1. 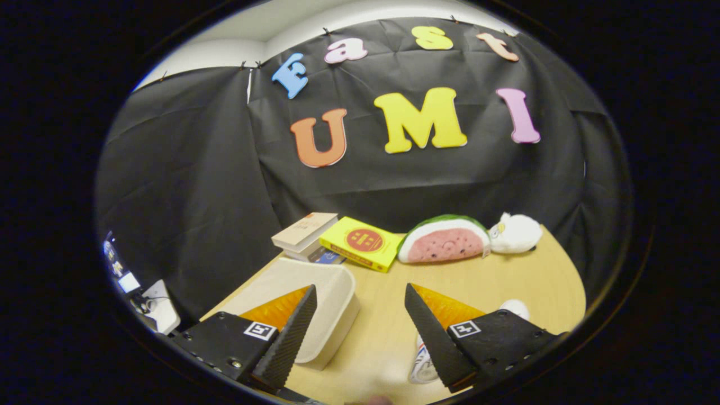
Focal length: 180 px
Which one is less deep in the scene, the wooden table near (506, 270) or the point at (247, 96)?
the wooden table near (506, 270)
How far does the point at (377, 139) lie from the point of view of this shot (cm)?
75.0 cm
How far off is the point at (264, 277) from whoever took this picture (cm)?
35.5 cm
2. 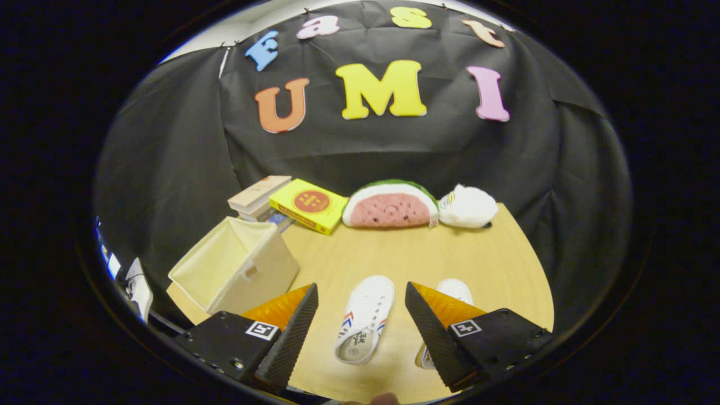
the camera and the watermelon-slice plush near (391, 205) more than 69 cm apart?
no
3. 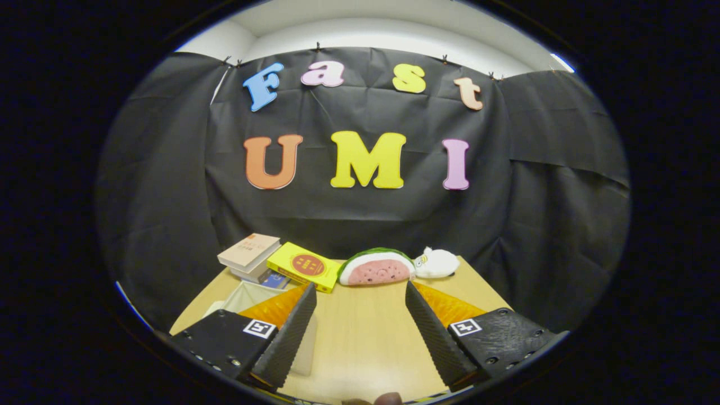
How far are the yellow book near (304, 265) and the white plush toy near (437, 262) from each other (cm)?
50.8 cm
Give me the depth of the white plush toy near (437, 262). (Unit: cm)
63.9 cm
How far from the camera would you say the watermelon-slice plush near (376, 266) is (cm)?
61.5 cm
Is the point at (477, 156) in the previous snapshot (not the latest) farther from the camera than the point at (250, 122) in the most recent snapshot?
no
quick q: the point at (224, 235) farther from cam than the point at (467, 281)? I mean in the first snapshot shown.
yes
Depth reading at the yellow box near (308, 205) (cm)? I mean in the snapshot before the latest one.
58.8 cm
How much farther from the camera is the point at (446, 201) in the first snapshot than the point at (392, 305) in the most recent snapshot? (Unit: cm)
22.8 cm
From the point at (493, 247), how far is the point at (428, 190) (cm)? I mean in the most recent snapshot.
68.8 cm
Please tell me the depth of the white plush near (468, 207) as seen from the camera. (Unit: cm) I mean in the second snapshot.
46.3 cm
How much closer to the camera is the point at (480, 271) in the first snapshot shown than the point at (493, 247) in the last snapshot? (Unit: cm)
54.9 cm
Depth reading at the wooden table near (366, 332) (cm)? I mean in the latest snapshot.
38.6 cm
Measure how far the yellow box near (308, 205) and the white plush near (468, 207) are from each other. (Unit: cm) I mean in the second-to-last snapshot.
50.2 cm
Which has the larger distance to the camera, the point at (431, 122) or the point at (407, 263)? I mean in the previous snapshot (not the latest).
the point at (431, 122)
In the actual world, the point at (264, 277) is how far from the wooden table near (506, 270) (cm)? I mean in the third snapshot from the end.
66.8 cm
